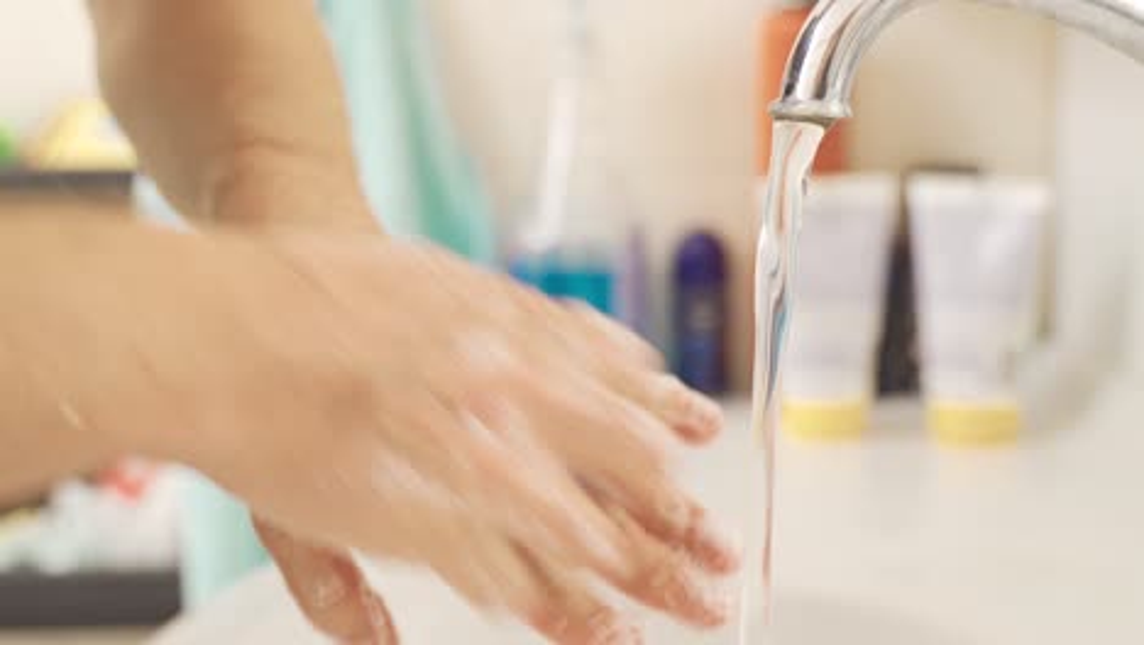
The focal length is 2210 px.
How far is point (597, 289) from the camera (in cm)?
135.5
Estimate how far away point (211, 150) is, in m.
0.998
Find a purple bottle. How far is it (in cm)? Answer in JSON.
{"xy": [700, 313], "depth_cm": 135.8}
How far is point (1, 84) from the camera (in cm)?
150.4
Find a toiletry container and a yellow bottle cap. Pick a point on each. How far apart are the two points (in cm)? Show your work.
Toiletry container: pixel (976, 299), depth ≈ 121.7 cm
Yellow bottle cap: pixel (825, 419), depth ≈ 124.5 cm
Gap across the image ≈ 10.5 cm
Depth gap = 124.5 - 121.7 = 2.8 cm
Straight-line distance = sqrt(gap across the image^2 + depth gap^2) = sqrt(10.5^2 + 2.8^2) = 10.9 cm
